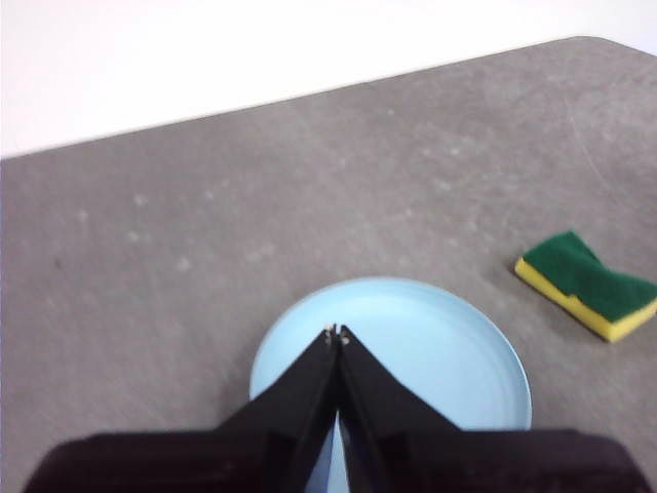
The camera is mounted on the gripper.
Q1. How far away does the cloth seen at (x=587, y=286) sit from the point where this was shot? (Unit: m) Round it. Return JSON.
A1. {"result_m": 0.41}

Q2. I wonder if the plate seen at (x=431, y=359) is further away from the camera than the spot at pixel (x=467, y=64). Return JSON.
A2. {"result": false}

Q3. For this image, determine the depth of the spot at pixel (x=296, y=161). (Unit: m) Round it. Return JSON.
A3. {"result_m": 0.63}

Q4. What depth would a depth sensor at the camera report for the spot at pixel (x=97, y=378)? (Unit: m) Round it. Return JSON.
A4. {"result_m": 0.37}

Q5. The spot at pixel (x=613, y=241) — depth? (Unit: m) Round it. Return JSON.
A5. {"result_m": 0.50}

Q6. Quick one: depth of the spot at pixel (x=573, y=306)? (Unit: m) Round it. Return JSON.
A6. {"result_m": 0.41}

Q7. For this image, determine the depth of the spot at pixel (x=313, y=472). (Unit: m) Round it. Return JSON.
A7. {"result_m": 0.09}

